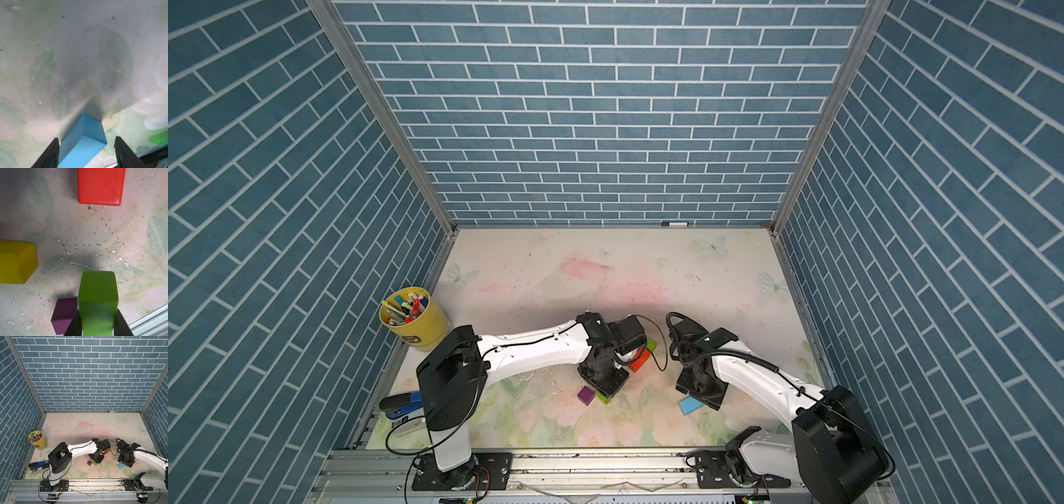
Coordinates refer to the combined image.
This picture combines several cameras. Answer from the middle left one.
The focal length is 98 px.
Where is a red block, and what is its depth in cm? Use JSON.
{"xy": [100, 181], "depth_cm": 5.9}
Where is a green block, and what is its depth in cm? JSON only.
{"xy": [97, 289], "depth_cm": 7.6}
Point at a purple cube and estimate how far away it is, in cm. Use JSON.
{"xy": [65, 312], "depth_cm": 12.1}
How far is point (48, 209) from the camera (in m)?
0.09
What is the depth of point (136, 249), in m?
0.11
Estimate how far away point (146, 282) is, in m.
0.14
